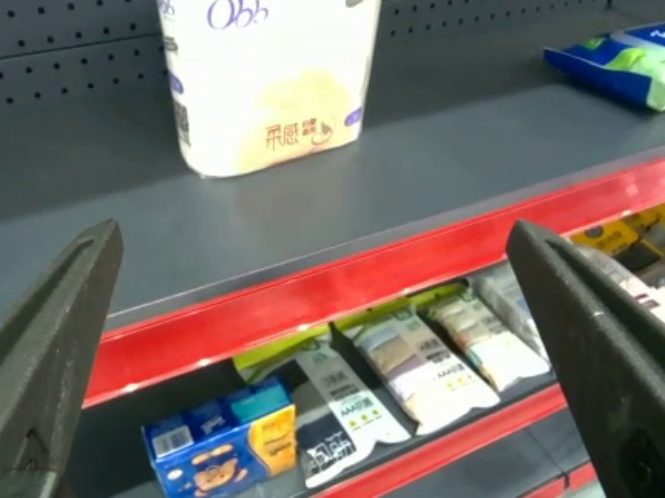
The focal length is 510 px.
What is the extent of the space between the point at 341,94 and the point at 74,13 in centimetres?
26.7

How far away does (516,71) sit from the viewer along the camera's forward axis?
571mm

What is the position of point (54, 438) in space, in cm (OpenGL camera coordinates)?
(-4.9, -3.4, -8.3)

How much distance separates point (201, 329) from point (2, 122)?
0.324 metres

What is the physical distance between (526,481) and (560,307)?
1114 millimetres

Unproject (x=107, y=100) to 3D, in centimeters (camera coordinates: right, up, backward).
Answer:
(-22.7, 15.0, -48.4)

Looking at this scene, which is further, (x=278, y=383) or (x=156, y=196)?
(x=278, y=383)

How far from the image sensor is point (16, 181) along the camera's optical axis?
0.380 metres

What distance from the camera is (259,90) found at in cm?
35.7

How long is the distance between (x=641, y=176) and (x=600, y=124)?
71mm

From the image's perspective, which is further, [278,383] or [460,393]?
[460,393]

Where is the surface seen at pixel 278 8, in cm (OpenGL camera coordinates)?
(-3.5, 15.5, -32.0)

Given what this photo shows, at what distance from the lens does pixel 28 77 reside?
44.9cm

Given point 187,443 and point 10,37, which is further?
point 187,443

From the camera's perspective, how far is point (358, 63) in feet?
1.291

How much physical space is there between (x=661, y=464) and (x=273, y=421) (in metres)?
0.508

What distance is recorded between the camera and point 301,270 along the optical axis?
0.326m

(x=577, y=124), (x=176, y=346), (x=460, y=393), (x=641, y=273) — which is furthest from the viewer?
(x=641, y=273)

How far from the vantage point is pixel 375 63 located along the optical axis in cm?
57.1

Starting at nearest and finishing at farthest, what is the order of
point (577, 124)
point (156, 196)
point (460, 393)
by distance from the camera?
point (156, 196), point (577, 124), point (460, 393)

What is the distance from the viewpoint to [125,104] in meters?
0.480

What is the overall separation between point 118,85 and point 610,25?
63.4cm

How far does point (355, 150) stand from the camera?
0.433 m
